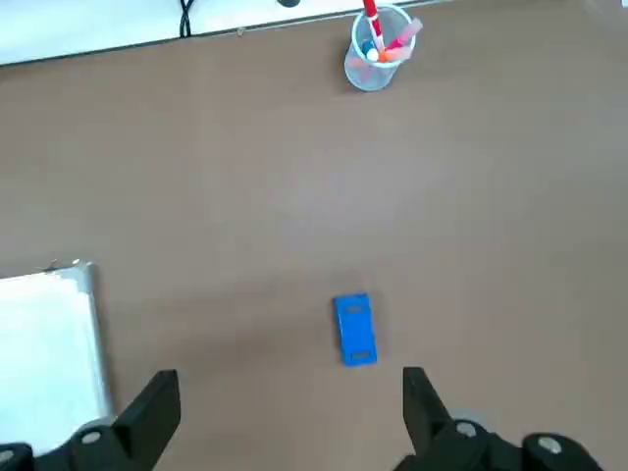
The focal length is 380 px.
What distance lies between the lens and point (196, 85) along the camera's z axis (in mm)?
607

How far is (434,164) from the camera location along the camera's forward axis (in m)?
0.62

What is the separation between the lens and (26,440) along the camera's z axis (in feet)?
1.96

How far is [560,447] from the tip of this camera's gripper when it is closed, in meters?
0.10

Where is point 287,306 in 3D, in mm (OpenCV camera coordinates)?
(-46, 113, 618)

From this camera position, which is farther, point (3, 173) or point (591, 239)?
point (591, 239)

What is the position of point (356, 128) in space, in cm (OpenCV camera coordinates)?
(6.7, -17.8, 61.9)

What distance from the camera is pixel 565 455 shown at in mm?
85

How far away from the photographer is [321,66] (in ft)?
2.02

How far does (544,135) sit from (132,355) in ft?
2.52

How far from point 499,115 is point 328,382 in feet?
1.73

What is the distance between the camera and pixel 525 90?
62.9 centimetres

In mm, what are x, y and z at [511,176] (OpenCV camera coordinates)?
(327, -102, 630)

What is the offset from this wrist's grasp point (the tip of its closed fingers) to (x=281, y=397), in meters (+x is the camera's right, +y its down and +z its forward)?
(-0.047, 0.208, 0.464)

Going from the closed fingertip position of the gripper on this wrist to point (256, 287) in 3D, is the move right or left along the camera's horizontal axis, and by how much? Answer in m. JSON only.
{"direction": "left", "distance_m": 0.086}

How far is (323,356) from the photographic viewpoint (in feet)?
2.04

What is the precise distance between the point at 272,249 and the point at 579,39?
24.41 inches

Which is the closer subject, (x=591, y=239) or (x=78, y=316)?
(x=78, y=316)

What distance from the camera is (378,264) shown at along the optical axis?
622 mm

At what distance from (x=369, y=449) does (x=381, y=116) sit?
1.810ft

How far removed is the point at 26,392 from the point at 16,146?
390 mm

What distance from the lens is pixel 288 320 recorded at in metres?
0.62

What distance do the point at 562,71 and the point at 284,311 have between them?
0.61m

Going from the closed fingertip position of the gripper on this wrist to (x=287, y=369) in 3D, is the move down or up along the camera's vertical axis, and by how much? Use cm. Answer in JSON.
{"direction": "down", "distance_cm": 16.1}
